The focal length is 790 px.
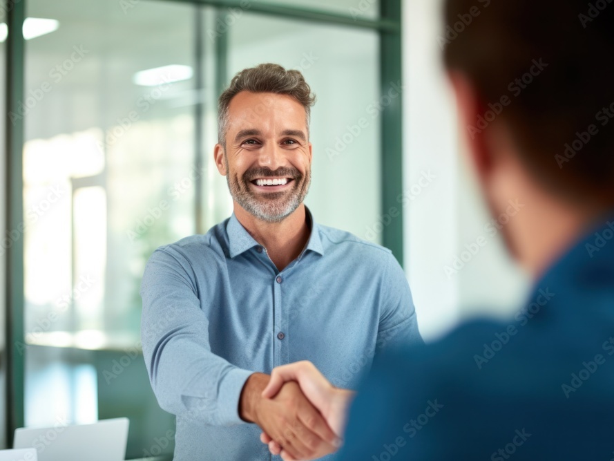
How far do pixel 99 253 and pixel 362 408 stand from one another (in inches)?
141

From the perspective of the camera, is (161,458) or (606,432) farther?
(161,458)

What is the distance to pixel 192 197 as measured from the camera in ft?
13.8

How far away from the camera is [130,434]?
402 cm

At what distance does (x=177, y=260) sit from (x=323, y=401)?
1.00 m

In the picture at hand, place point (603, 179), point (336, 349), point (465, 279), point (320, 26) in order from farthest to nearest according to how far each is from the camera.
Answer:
point (320, 26) → point (336, 349) → point (465, 279) → point (603, 179)

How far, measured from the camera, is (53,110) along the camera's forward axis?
12.5ft

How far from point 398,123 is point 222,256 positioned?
10.4 feet

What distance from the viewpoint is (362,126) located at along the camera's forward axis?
5043 mm

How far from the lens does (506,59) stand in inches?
15.6

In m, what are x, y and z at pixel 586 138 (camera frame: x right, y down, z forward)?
(0.15, -0.05, 0.41)

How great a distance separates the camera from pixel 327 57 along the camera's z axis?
489 cm

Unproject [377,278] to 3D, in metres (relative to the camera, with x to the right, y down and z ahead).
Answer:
(0.20, 0.13, 2.19)

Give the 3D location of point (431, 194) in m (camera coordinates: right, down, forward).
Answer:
(0.79, -0.23, 5.04)

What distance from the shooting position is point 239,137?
2.25 m

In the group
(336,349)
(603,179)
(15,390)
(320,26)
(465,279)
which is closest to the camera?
(603,179)

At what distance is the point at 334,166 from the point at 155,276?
3053mm

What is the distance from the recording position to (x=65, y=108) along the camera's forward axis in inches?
152

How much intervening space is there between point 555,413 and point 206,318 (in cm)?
147

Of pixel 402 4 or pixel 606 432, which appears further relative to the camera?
pixel 402 4

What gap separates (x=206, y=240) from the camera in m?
2.20

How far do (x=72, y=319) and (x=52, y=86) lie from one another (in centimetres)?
113

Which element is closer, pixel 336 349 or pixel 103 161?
pixel 336 349
